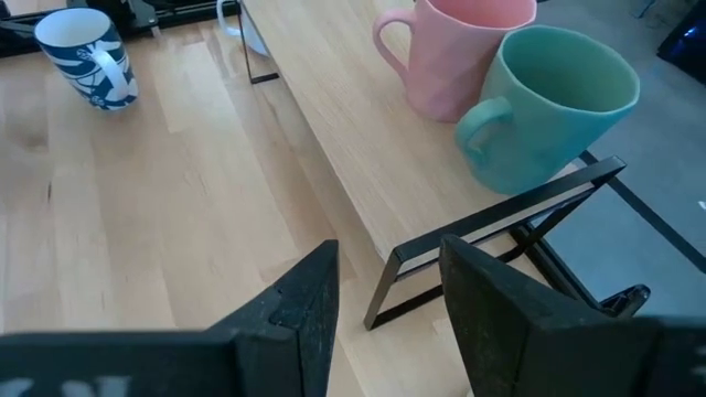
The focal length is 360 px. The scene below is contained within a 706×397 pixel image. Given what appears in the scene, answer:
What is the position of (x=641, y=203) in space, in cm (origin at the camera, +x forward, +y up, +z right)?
(151.7, -2.1, 123.0)

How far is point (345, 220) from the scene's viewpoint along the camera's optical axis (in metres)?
0.432

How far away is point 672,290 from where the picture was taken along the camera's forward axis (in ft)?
4.274

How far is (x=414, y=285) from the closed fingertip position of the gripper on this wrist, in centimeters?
30.0

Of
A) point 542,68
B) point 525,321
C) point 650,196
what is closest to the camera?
point 525,321

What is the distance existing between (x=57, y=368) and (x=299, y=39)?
38.9cm

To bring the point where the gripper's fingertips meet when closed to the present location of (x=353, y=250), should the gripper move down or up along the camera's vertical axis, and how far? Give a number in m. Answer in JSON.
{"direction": "down", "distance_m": 0.041}

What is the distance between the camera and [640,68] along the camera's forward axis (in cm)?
206.4

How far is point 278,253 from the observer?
402 mm

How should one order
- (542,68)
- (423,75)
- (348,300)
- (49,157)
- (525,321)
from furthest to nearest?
(49,157) > (348,300) > (423,75) > (542,68) > (525,321)

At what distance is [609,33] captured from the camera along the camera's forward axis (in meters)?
2.239

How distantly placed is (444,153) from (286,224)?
0.678 ft

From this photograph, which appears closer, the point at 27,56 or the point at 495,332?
the point at 495,332

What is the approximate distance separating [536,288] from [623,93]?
0.711 feet

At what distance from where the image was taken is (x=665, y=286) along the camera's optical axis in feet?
4.293

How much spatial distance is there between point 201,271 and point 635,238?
164.8 centimetres

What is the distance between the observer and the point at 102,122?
1.592 ft

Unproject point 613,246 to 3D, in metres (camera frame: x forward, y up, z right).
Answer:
(1.385, -0.186, 1.015)

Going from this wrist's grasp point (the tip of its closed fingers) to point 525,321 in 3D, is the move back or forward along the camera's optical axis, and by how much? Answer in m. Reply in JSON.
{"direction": "back", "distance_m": 0.047}

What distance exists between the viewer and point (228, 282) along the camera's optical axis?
37.9 centimetres

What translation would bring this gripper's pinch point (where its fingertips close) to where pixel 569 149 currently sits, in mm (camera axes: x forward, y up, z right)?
(117, 50, 127)

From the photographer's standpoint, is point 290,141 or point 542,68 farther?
point 290,141

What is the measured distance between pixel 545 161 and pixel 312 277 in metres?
0.214

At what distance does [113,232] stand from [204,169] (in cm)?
12.3

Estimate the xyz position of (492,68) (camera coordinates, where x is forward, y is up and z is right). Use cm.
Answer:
(23.5, 8.5, 9.2)

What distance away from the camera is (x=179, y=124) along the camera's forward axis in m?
0.495
